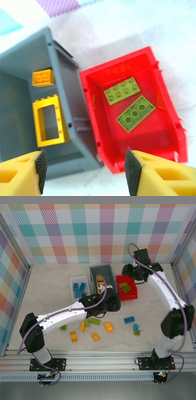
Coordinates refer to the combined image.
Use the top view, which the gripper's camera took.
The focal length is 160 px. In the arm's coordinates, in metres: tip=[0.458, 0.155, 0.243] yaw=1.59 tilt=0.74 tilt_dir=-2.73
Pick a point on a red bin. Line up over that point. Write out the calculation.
Red bin: at (150, 134)
Spot straight below the gripper: (125, 140)
Gap right in the picture ≈ 0.044 m
Gap up in the picture ≈ 0.010 m
Picture right, in the arm's axes = (cos(yaw), sin(yaw)) = (cos(1.59), sin(1.59)) = (-0.019, 1.000)
Picture up, in the arm's axes = (-sin(yaw), cos(yaw)) = (-1.000, -0.019)
Move = gap right × picture right + gap up × picture up = 0.044 × (-0.019, 1.000) + 0.010 × (-1.000, -0.019) = (-0.011, 0.044) m
New position = tip + move = (0.458, 0.155) + (-0.011, 0.044) = (0.447, 0.199) m
Length of the move = √((-0.011)² + 0.044²) = 0.045 m
Lined up before moving (within 0.02 m)? 0.045 ≥ 0.02, so no
